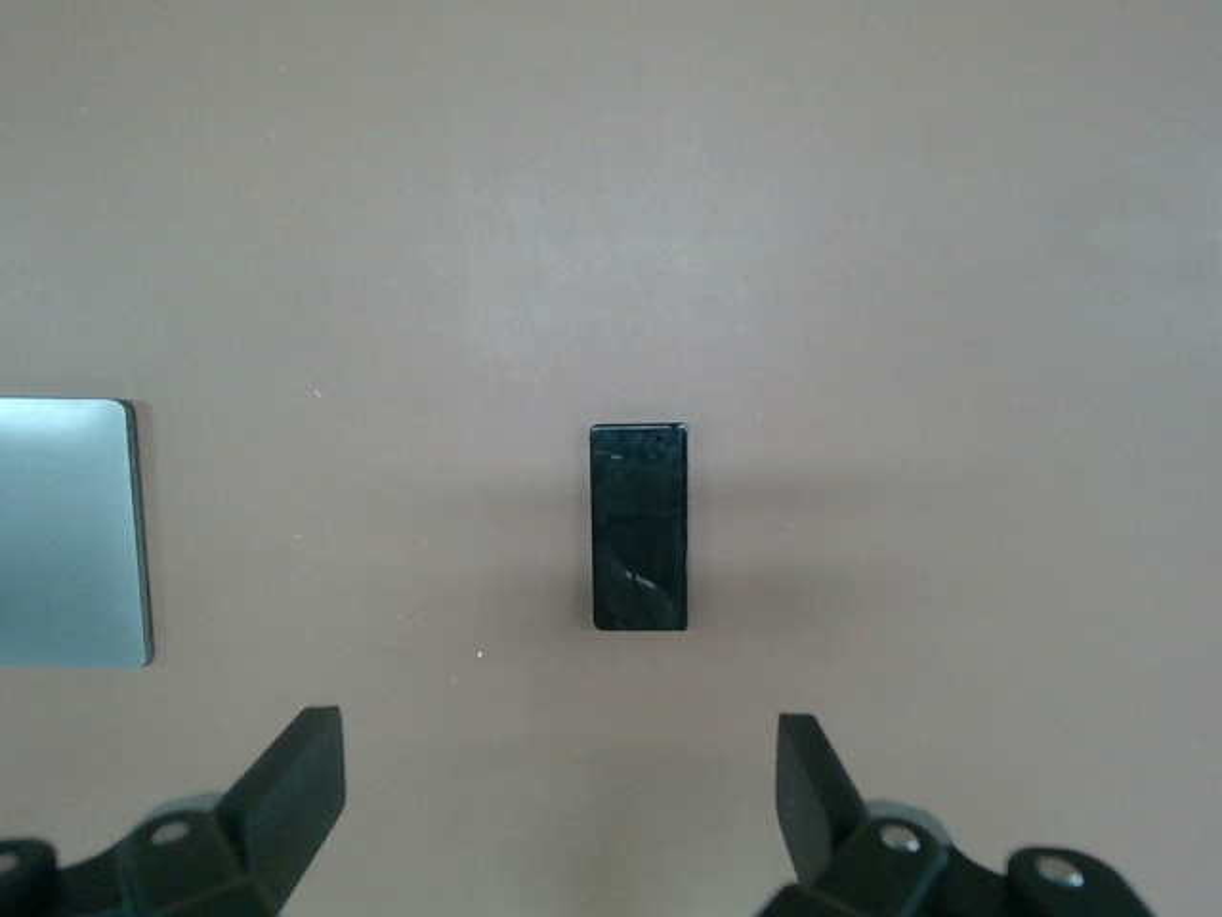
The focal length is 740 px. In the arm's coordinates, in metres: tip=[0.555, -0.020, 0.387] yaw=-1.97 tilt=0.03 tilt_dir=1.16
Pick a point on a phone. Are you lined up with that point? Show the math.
Phone: at (638, 459)
Going straight down, the gripper lands at: (614, 482)
Gap right in the image ≈ 0.019 m
Gap up in the image ≈ 0.018 m
Image right, in the arm's axes = (cos(yaw), sin(yaw)) = (cos(-1.97), sin(-1.97)) = (-0.389, -0.921)
Image up, in the arm's axes = (-sin(yaw), cos(yaw)) = (0.921, -0.389)
Move = gap right · image right + gap up · image up = 0.019 · (-0.389, -0.921) + 0.018 · (0.921, -0.389) = (0.009, -0.025) m
Target = tip + move = (0.555, -0.020) + (0.009, -0.025) = (0.564, -0.045) m
Length of the move = √(0.009² + (-0.025)²) = 0.027 m
Lined up (within 0.02 m)? 0.027 ≥ 0.02, so no
